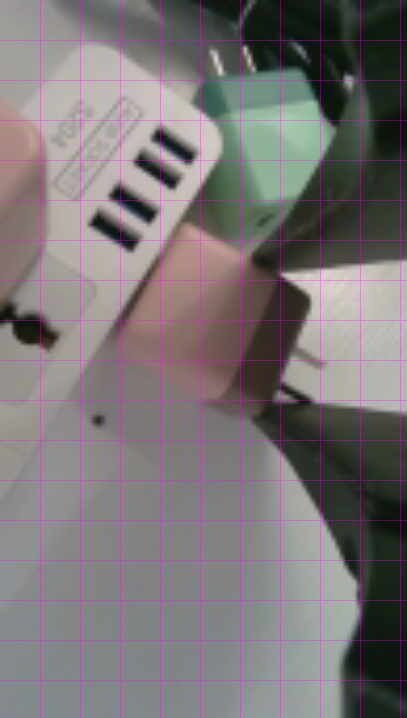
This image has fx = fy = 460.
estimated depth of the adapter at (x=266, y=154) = 5.4 inches.
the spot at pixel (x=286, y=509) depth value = 5.9 inches.
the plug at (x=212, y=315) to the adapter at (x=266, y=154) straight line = 2.2 inches.
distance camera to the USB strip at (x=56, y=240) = 4.2 inches.
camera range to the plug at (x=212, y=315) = 4.8 inches.
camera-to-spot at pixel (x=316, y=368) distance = 6.4 inches.
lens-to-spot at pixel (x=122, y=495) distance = 5.2 inches.
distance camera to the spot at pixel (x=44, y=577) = 4.9 inches.
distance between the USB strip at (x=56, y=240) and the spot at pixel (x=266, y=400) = 2.7 inches.
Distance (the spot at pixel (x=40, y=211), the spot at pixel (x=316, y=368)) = 4.3 inches.
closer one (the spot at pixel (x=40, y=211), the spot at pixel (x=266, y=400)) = The spot at pixel (x=40, y=211).
